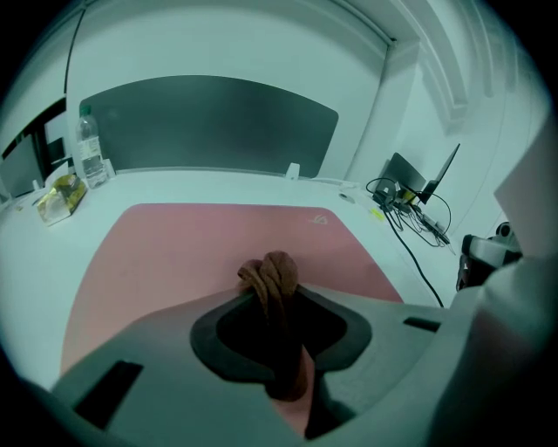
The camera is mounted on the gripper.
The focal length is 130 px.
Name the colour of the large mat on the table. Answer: Pink
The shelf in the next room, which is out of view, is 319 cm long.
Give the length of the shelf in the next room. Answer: 319 cm
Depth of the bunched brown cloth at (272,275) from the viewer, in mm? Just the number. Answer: 95
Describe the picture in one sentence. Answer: A gripper holds a bunched brown cloth above a white table with a pink mat, with a bottle and a crinkled packet on the left and black cables and electronics on the right.
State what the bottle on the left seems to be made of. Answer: It seems to be made of clear plastic.
